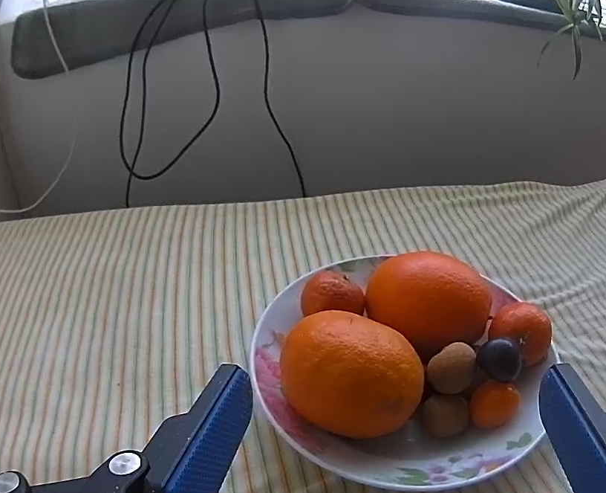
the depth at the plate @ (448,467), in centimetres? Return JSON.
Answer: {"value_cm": 18.9}
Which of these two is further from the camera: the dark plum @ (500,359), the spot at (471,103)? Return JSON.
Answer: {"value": "spot at (471,103)"}
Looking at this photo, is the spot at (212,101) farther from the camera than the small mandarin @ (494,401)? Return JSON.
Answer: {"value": true}
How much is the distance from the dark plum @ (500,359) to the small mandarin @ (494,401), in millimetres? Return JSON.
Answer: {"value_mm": 23}
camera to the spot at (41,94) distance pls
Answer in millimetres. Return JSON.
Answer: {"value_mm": 473}
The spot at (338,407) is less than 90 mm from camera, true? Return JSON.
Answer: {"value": false}
